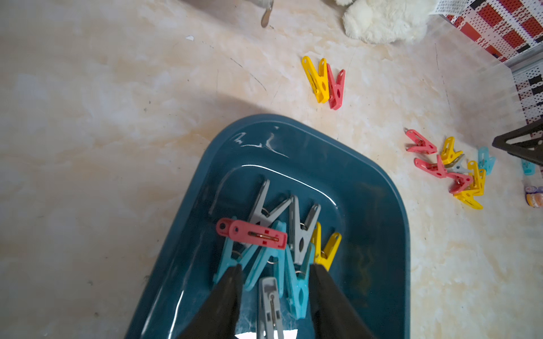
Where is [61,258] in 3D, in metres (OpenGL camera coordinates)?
(-0.134, -0.053, -0.120)

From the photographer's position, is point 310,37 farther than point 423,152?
No

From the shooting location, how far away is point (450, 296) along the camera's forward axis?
0.807 feet

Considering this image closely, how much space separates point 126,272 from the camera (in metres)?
0.130

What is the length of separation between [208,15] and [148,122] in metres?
0.127

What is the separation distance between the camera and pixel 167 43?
0.577ft

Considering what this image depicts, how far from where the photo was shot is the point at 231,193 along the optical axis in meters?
0.164

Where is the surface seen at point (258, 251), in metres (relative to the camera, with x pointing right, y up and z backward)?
(-0.014, -0.066, -0.161)

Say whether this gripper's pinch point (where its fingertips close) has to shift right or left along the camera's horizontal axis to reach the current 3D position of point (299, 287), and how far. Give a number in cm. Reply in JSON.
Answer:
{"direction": "right", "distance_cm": 2.1}

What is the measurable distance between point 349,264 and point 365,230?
0.035 meters

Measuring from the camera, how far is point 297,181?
0.190 meters

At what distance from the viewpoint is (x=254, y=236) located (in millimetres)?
134

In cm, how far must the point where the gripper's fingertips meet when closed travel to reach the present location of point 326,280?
2.7

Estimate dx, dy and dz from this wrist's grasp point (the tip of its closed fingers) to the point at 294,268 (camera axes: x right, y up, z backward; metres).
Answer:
(0.018, -0.034, -0.074)

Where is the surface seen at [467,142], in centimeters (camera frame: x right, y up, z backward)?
(36.0, 4.3, -35.4)

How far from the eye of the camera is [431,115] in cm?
32.6

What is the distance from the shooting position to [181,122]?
166 millimetres

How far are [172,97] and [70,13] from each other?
0.094 m

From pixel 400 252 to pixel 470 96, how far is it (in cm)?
45.6

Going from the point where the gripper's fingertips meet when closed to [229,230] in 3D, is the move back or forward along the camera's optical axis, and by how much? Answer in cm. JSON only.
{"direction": "forward", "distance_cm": 3.0}

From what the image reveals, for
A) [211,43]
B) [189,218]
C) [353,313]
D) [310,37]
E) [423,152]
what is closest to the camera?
[353,313]

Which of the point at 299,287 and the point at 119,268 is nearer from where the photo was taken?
the point at 119,268

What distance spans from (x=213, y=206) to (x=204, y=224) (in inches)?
0.56

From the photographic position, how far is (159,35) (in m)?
0.174

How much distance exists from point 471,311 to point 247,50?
42.4 cm

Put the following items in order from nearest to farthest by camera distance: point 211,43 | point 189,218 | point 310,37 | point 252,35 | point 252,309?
point 189,218 < point 252,309 < point 211,43 < point 252,35 < point 310,37

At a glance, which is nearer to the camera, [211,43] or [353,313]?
[353,313]
